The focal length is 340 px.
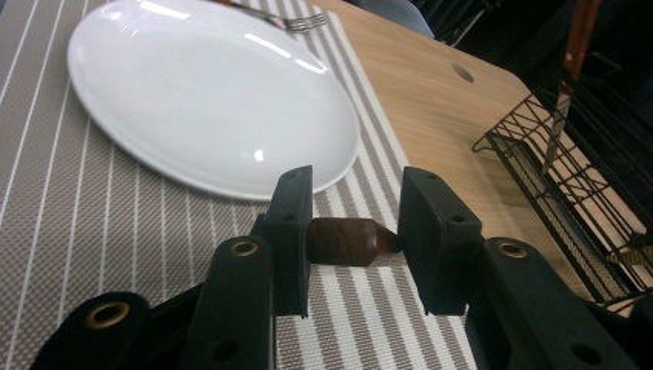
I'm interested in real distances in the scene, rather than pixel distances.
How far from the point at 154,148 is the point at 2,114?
75mm

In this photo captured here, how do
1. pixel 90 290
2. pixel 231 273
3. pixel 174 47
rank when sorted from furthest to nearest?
pixel 174 47 > pixel 90 290 > pixel 231 273

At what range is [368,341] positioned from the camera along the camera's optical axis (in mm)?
192

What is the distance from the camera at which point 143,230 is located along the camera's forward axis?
0.17 m

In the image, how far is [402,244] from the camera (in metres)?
0.11

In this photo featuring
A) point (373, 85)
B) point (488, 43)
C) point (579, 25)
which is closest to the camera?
point (579, 25)

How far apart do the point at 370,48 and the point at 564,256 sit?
0.33 metres

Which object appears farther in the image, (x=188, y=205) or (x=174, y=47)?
(x=174, y=47)

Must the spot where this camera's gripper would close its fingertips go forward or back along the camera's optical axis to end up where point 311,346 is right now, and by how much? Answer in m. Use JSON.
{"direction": "forward", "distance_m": 0.062}

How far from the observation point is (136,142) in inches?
6.87

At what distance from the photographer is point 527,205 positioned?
386mm

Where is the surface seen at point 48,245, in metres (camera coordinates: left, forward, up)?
(0.123, 0.146, -0.027)

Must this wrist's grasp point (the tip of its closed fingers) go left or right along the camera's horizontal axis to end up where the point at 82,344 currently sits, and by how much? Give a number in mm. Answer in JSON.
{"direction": "left", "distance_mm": 46}

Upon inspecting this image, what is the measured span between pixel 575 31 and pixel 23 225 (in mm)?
413

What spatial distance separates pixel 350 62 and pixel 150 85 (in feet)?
0.77

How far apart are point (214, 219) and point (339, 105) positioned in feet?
0.51

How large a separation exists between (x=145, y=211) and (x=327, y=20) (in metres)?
0.35

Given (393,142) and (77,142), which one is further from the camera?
(393,142)

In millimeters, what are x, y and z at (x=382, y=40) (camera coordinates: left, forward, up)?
(-80, 476, 206)

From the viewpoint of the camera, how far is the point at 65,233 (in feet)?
0.50

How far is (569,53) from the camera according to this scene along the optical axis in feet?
1.00

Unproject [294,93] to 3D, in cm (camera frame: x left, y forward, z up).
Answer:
(2.8, 29.1, 8.0)

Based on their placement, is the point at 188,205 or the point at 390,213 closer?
the point at 188,205

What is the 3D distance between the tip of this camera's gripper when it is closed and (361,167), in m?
0.17

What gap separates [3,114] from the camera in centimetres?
17.1

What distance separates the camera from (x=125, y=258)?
0.519 ft

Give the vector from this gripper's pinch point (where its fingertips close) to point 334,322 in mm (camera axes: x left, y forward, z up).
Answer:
(5, 76, -71)
